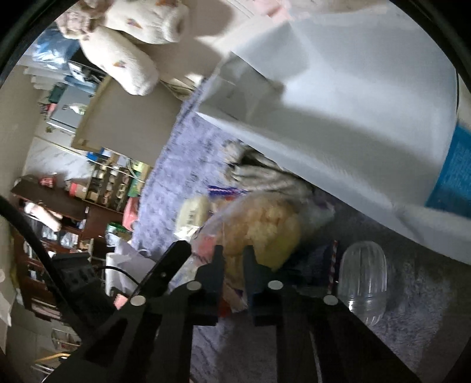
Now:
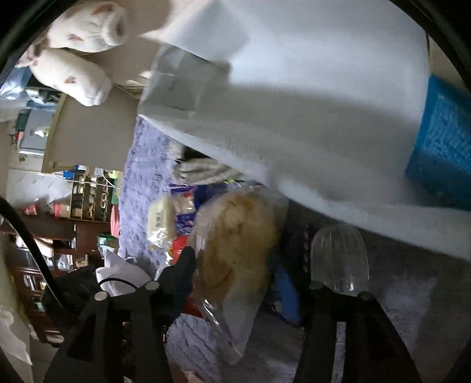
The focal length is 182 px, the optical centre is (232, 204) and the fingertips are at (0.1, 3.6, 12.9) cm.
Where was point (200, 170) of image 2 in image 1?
[254, 176]
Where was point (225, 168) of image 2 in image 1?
[278, 179]
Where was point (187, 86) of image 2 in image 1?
[243, 97]
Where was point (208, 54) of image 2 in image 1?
[267, 72]
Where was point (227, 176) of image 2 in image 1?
[278, 187]
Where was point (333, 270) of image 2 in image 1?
[358, 281]
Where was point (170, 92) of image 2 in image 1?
[227, 99]
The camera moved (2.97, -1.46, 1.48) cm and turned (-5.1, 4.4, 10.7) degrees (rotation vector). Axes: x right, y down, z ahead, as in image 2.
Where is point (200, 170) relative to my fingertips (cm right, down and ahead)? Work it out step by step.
Match in image 1: (254, 176)
Lens distortion: small
Corrected for the turn = (254, 176) rotated by (5.1, -4.4, -10.7) degrees = (233, 157)
Shift in x = 233 - 200 = 33 px
Pixels from centre = 233 - 232 = 1 px
Depth = (focal length * move right - pixels from centre * move ahead) / shift = (182 * 2.97 - 1 * 1.48) / 33 = (540.54 - 1.48) / 33 = 539.06 / 33 = 16.3 cm
Right of the camera ≈ -3.0 cm
Down from the camera ≈ -3.2 cm
From the fingertips = (right, down, depth) - fingertips = (-3.0, -3.2, 16.3) - (0.1, 3.6, 12.9) = (-3.1, -6.8, 3.4) cm
If I closed now, would that point be between the fingertips? no
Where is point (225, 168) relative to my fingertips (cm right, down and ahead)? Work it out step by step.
Match in image 1: (278, 179)
Lens distortion: small
Corrected for the turn = (278, 179) rotated by (5.1, -4.4, -10.7) degrees = (257, 156)
Shift in x = 257 - 225 = 32 px
Pixels from centre = 257 - 232 = 25 px
Depth = (focal length * move right - pixels from centre * move ahead) / shift = (182 * 2.97 - 25 * 1.48) / 32 = (540.54 - 37) / 32 = 503.54 / 32 = 15.7 cm
Right of the camera = (x - centre x) * depth / focal length = (225 - 232) * 15.7 / 182 = -0.6 cm
Down from the camera = (y - centre y) * depth / focal length = (168 - 204) * 15.7 / 182 = -3.1 cm
From the fingertips = (right, down, depth) - fingertips = (-0.6, -3.1, 15.7) - (0.1, 3.6, 12.9) = (-0.7, -6.7, 2.8) cm
If I closed now, would that point be between the fingertips? no
